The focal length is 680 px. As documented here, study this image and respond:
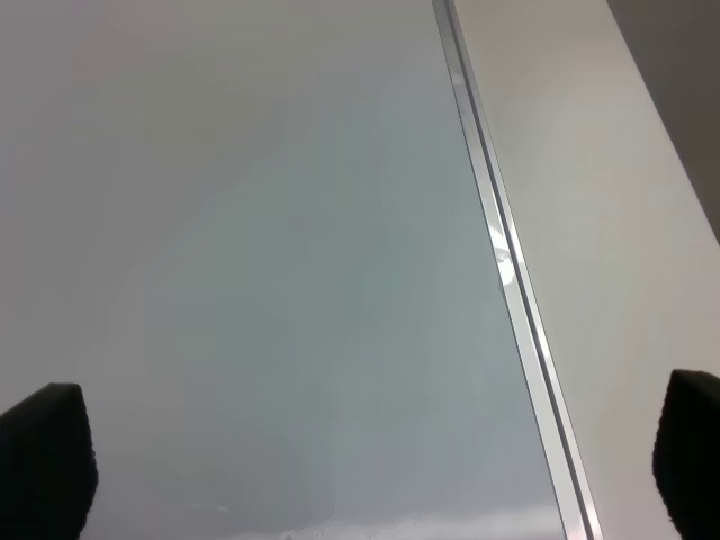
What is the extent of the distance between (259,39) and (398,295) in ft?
0.847

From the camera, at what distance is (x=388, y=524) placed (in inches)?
13.27

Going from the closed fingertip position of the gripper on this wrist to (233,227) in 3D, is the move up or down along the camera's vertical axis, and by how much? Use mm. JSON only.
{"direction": "up", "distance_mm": 61}

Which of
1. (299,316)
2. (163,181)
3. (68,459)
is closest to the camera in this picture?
(68,459)

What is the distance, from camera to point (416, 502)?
343mm

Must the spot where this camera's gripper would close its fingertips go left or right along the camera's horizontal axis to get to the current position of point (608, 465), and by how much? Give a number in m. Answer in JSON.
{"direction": "right", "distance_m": 0.126}

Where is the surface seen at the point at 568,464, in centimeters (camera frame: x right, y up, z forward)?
(11.2, -10.1, 36.3)

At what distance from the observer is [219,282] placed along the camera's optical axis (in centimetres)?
42.4

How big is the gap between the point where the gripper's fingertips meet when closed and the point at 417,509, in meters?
0.239

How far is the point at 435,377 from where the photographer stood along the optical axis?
383 mm

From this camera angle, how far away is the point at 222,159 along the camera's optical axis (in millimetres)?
477

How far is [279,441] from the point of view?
36.4cm

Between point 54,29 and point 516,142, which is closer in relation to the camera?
point 516,142

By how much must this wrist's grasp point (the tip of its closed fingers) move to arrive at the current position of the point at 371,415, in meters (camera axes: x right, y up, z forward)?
(0.003, -0.047, 0.251)

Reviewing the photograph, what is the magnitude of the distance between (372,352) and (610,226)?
179mm

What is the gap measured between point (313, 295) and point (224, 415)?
9.1cm

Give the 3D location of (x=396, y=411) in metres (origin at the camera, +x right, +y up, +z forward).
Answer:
(0.021, -0.075, 0.372)

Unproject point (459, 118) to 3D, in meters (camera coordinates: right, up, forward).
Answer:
(0.074, 0.114, 0.496)

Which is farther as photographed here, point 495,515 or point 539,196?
point 539,196

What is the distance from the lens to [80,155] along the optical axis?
1.570ft

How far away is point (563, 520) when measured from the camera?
34.6cm

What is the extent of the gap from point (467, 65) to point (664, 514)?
342 mm

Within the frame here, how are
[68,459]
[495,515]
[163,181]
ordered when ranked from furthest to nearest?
[163,181]
[495,515]
[68,459]

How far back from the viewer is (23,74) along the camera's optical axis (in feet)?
1.716

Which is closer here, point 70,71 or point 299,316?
point 299,316

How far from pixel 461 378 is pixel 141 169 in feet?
0.862

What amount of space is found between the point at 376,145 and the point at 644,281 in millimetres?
199
